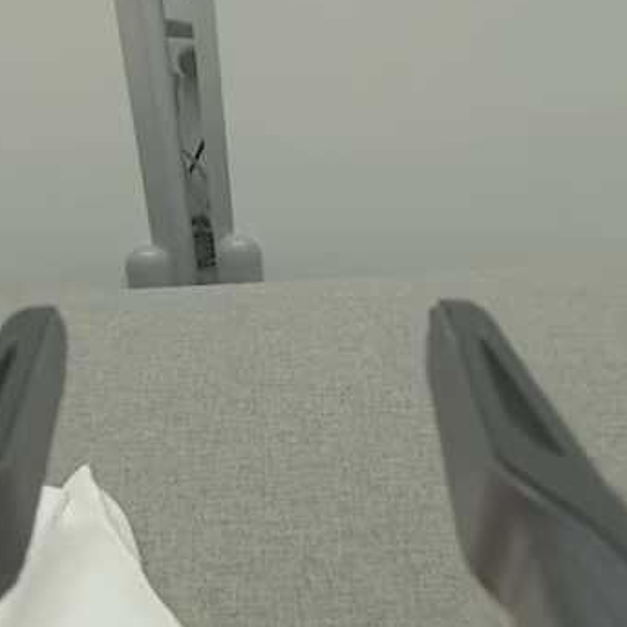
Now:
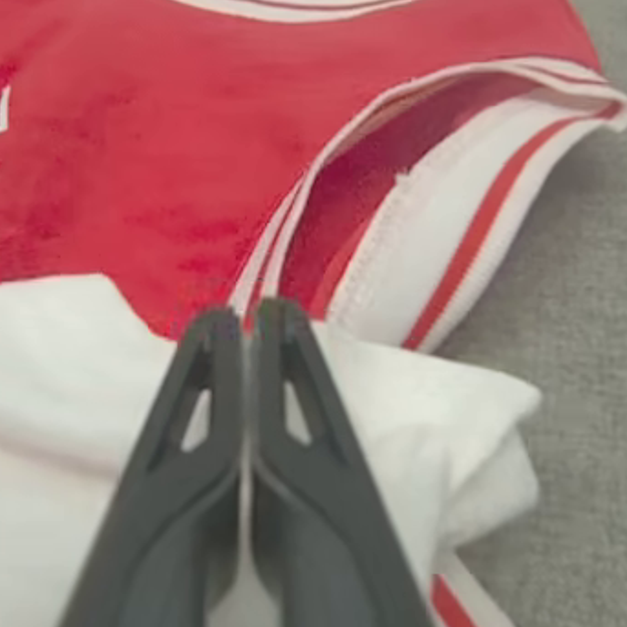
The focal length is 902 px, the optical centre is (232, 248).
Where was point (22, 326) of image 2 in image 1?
out of view
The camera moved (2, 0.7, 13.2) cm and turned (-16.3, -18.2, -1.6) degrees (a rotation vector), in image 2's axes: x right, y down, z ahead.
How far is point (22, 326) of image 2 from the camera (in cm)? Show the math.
Match in image 1: out of view, so can't triangulate
Estimated depth ≈ 13.6 cm
